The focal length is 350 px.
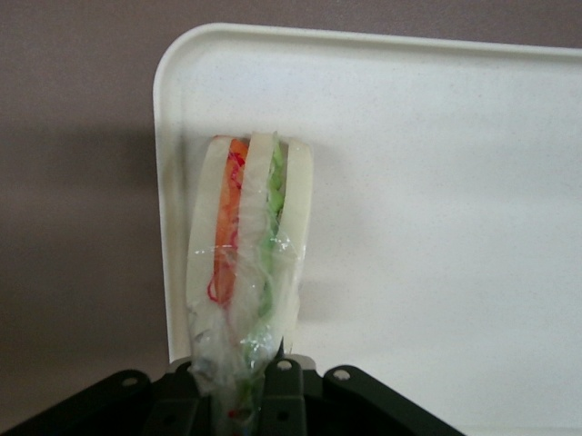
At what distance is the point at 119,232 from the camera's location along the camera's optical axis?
0.20 meters

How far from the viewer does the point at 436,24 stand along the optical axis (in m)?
0.18

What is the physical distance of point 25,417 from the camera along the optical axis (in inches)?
9.47

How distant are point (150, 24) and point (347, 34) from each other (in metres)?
0.10

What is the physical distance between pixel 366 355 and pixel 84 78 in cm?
23.1

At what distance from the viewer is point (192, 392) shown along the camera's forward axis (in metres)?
0.10

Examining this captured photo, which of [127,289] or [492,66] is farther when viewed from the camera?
[127,289]

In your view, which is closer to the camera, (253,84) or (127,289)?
(253,84)

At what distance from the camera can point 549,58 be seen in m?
0.18

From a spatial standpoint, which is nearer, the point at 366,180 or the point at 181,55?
the point at 181,55

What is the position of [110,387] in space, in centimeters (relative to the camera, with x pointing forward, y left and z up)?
(10.3, 5.4, -4.9)

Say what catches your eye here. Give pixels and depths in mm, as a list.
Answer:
- sandwich [247,263]: 125 mm

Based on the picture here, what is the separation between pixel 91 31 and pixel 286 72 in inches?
3.88

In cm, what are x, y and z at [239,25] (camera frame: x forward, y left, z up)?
(17.3, 2.7, 9.7)

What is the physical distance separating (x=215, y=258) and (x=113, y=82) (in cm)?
12.0

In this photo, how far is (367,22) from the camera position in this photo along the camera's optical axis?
0.580 ft

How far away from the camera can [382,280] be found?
0.22 metres

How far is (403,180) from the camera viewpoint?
19.9cm
